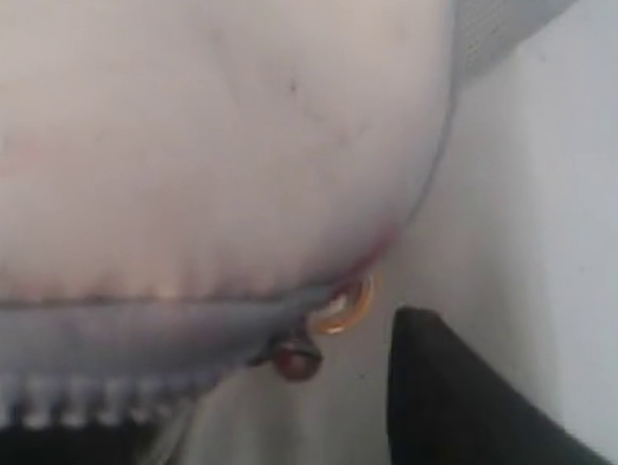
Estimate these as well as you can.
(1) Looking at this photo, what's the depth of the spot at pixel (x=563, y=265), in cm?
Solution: 22.7 centimeters.
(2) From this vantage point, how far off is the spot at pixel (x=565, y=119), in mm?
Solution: 231 millimeters.
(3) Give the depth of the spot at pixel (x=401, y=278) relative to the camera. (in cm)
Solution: 20.3 centimeters.
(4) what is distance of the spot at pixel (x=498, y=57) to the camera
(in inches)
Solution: 8.7 inches.
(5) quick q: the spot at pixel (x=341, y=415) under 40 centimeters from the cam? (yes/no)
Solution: Yes.
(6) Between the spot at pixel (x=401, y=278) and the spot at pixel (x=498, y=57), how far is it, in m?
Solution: 0.068 meters.
